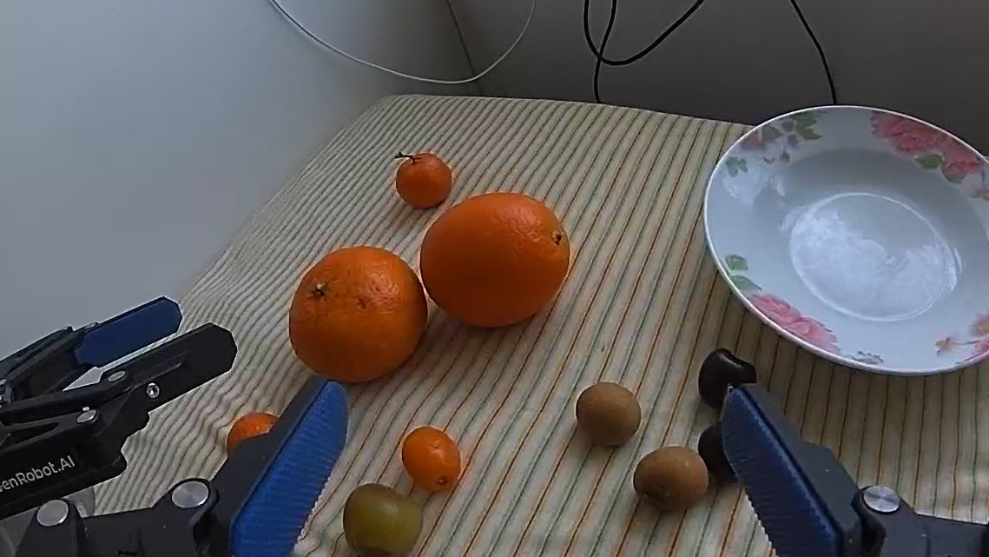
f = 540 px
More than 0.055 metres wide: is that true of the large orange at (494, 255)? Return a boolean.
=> True
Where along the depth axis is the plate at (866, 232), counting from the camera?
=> 0.242 metres.
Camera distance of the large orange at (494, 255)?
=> 0.240 metres.
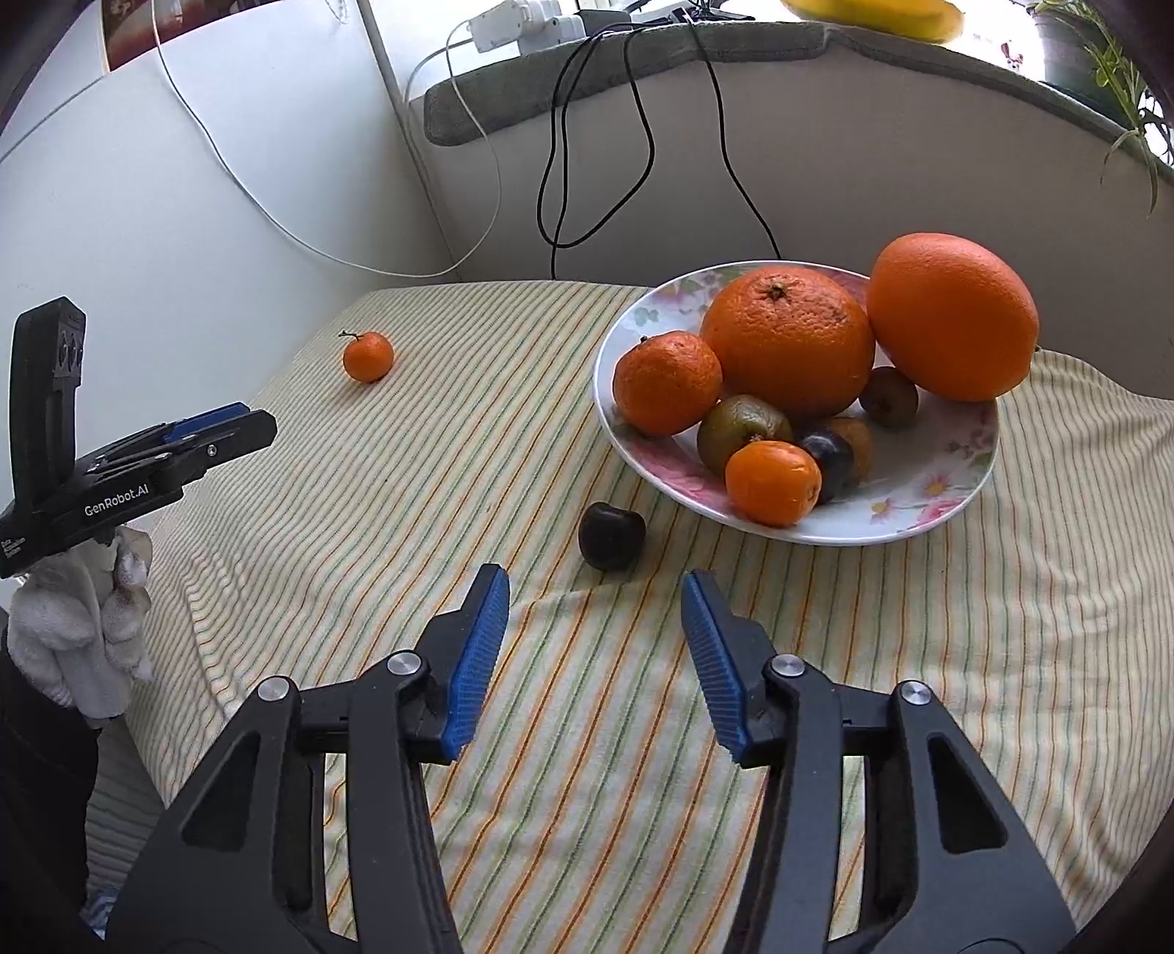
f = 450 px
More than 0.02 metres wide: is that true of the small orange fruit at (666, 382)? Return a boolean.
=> True
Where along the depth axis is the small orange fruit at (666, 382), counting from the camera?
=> 0.145 metres.
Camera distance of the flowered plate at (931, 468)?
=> 0.134 metres.
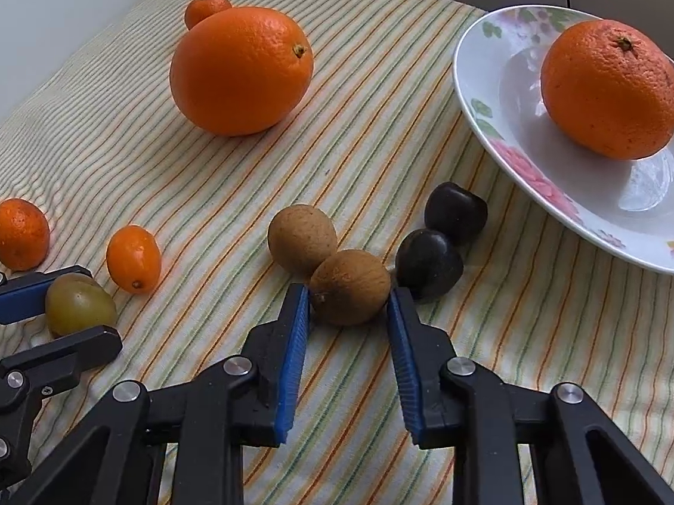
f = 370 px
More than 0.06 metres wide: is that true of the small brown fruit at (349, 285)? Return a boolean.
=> False
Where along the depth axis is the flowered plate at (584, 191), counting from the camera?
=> 0.139 metres.
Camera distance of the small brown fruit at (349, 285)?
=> 0.112 metres.
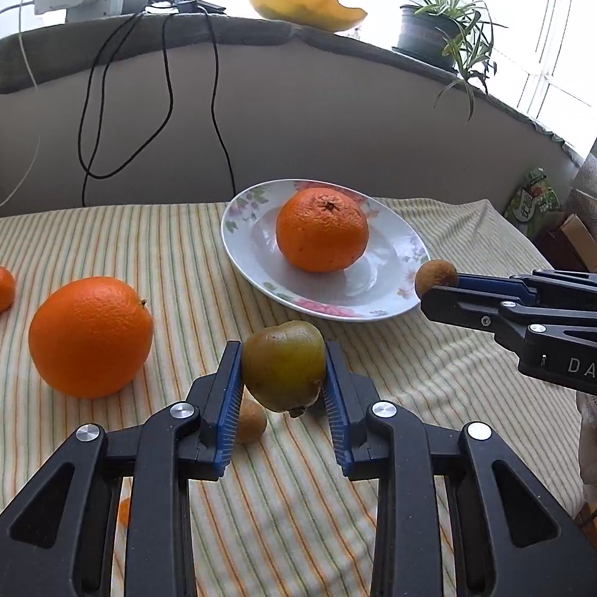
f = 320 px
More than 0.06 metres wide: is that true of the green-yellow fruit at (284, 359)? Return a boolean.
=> False
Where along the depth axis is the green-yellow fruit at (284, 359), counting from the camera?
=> 0.102 metres.
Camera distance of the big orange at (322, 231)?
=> 0.222 metres.
